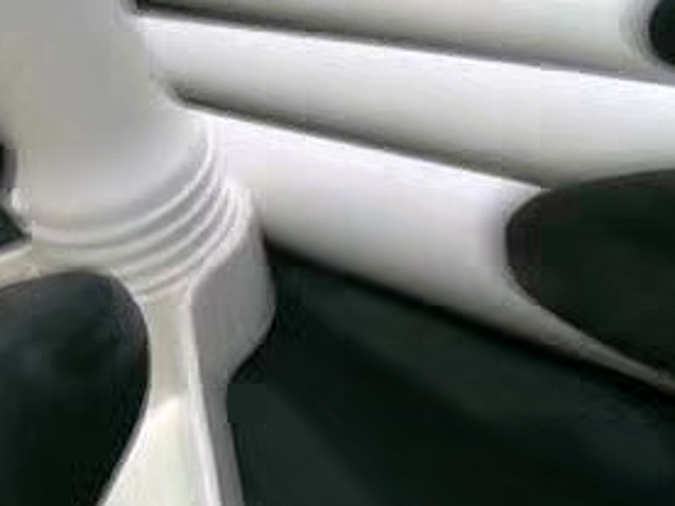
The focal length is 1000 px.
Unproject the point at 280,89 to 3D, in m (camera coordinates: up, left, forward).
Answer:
(0.043, 0.015, 0.261)

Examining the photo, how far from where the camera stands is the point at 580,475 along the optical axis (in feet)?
0.61

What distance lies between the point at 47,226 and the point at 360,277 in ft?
0.23

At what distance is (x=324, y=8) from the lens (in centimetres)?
29.9

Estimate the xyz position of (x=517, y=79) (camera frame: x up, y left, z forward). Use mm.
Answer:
(37, -38, 216)

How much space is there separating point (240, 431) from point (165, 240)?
0.154 ft

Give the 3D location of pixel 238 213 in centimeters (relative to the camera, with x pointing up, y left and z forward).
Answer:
(0.8, 2.1, 21.0)

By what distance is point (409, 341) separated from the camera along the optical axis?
0.735ft

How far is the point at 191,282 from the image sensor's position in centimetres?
20.0

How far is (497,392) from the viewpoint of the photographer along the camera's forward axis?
0.681 feet

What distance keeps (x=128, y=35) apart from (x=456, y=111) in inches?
2.91

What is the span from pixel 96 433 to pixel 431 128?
0.15 meters

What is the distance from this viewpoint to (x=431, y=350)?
0.22 m

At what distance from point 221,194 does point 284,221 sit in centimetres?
3.0

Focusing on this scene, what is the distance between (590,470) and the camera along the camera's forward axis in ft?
0.62

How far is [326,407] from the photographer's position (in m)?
0.22

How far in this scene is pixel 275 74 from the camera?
0.26 meters

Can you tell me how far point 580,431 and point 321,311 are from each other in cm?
6.9
